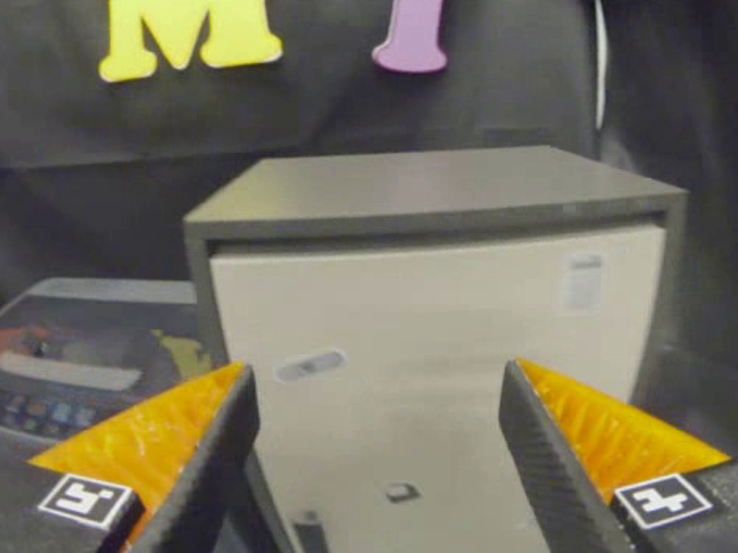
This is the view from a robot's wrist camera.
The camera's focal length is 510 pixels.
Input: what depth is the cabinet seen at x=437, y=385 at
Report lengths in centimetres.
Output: About 39.9 centimetres from the camera.
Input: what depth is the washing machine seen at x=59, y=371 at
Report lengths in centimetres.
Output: About 51.2 centimetres from the camera.
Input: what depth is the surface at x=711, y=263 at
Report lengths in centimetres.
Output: About 67.3 centimetres from the camera.
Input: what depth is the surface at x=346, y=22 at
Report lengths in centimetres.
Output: About 80.7 centimetres from the camera.
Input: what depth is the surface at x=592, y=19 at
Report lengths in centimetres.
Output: About 75.9 centimetres from the camera.
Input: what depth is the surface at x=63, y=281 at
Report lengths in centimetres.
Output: About 68.7 centimetres from the camera.
